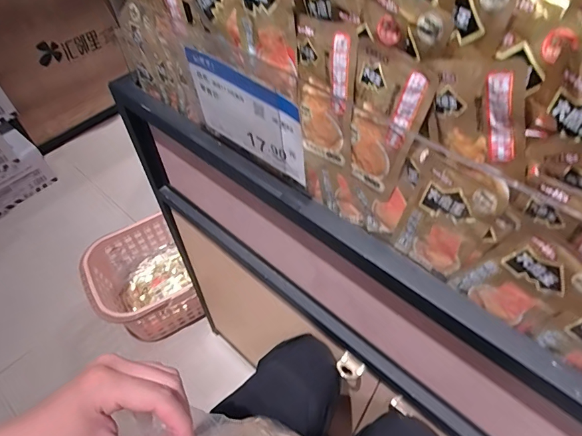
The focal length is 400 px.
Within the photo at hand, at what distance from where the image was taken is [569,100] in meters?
0.225

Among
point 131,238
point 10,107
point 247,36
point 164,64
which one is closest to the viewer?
point 247,36

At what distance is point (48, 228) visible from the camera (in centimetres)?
145.5

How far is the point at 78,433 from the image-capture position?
270 millimetres

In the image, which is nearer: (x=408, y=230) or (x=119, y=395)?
(x=119, y=395)

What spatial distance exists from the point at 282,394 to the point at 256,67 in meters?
0.415

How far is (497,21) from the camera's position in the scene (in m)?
0.236

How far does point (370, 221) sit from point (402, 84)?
148mm

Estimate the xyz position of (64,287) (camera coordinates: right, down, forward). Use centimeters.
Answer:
(-80.2, 24.5, 141.7)

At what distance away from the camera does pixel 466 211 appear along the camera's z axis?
296 millimetres

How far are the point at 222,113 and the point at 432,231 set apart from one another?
0.807 ft

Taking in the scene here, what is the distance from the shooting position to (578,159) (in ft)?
0.717

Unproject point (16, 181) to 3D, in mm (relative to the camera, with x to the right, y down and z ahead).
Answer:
(-1000, -134, 1460)

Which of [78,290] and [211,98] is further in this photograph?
[78,290]

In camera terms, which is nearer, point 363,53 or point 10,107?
point 363,53

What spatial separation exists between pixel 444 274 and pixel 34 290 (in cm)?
148.2

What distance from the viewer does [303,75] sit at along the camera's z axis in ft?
1.102

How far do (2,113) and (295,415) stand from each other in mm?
1351

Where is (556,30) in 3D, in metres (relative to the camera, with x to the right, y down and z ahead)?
(0.150, -0.106, 0.227)

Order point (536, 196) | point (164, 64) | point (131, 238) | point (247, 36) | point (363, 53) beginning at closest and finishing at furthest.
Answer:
1. point (536, 196)
2. point (363, 53)
3. point (247, 36)
4. point (164, 64)
5. point (131, 238)

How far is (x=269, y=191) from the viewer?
0.425 meters

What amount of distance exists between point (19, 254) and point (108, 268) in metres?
0.439

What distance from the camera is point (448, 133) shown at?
27.0 centimetres
